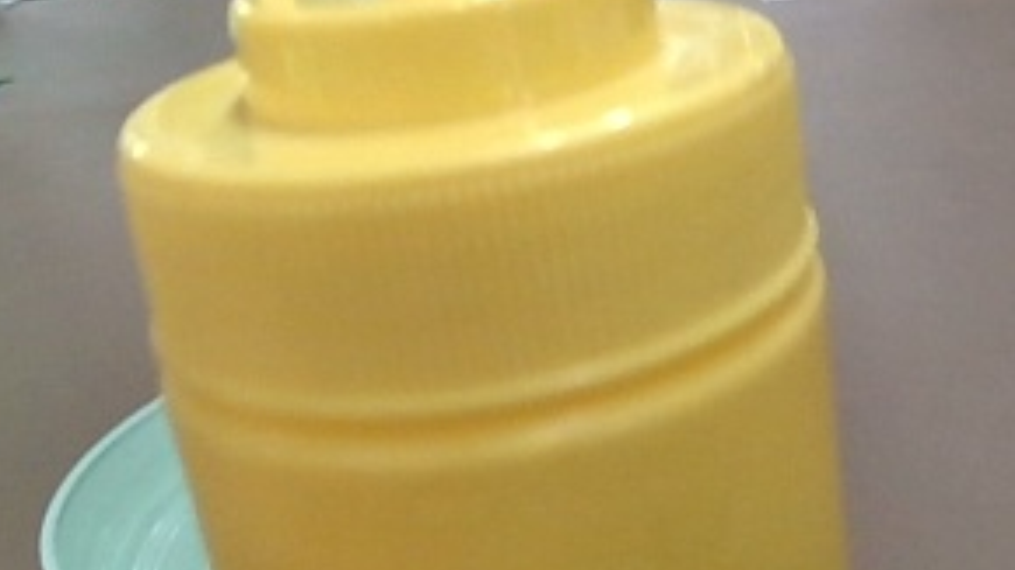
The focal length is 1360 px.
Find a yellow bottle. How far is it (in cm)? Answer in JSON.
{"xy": [481, 239], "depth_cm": 9.9}
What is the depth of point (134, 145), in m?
0.111
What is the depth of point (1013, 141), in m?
0.647
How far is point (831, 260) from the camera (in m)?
0.527
